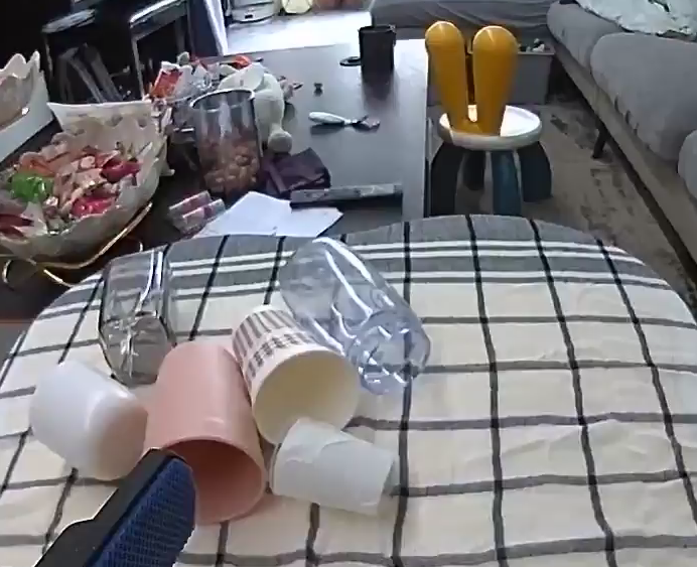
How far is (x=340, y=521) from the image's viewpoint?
34.8 centimetres

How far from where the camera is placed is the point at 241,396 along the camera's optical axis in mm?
369

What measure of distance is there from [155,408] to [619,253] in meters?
0.415

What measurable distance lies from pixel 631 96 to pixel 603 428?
115.3cm

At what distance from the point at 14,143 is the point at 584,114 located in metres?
2.134

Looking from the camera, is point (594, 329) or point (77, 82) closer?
point (594, 329)

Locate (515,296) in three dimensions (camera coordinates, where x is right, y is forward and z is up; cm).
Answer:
(13.7, 49.9, -1.1)

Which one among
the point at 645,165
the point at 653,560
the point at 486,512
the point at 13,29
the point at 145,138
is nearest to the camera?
the point at 653,560

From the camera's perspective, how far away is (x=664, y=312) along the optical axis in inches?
17.95

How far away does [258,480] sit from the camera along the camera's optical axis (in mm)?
352

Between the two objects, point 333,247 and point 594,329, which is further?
point 333,247

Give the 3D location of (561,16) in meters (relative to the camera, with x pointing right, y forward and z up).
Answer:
(0.729, 1.966, 0.955)

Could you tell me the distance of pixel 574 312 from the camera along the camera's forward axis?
471 mm

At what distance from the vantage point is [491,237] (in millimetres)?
573

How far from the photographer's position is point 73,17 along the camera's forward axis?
215.4 cm

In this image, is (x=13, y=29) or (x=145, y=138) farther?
(x=13, y=29)

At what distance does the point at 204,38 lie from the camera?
318.1 centimetres

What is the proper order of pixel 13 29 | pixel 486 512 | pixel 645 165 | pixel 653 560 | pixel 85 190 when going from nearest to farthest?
pixel 653 560 < pixel 486 512 < pixel 85 190 < pixel 645 165 < pixel 13 29

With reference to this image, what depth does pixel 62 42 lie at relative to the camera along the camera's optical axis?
2206 mm

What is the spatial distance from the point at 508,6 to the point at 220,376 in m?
2.278

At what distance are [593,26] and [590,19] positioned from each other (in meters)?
0.097

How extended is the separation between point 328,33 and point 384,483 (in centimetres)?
376.1

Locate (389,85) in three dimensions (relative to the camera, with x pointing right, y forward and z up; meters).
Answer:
(0.082, 1.316, 0.435)
